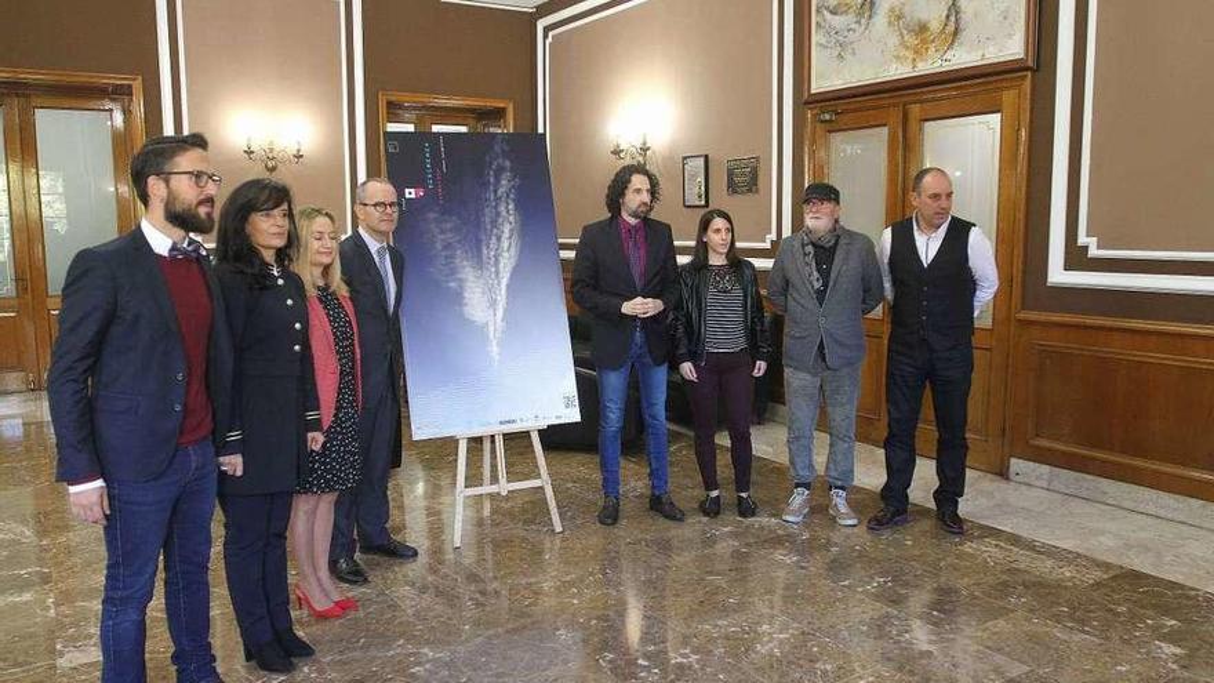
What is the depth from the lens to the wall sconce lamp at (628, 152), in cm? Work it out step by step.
Opposite edges: (609, 150), (651, 150)
Real size across the view: about 33.8 cm
Size in the image = 651 - 609 = 42 px
Focal length: about 930 px
Distance = focal length * real size / size in the image = 930 * 33.8 / 42 = 748.4 cm
